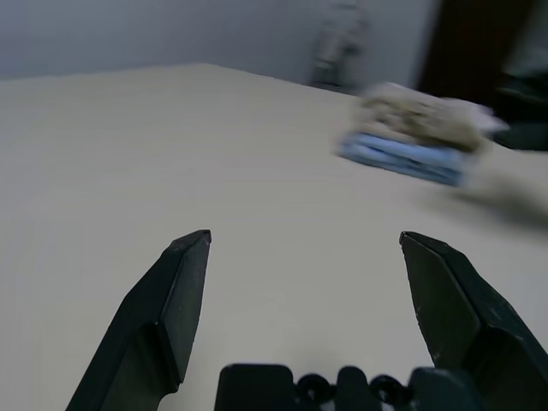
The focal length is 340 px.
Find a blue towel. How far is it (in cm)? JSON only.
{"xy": [440, 164], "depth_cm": 43.5}
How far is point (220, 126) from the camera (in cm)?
60.5
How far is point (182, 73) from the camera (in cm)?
106.7
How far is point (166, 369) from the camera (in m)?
0.084
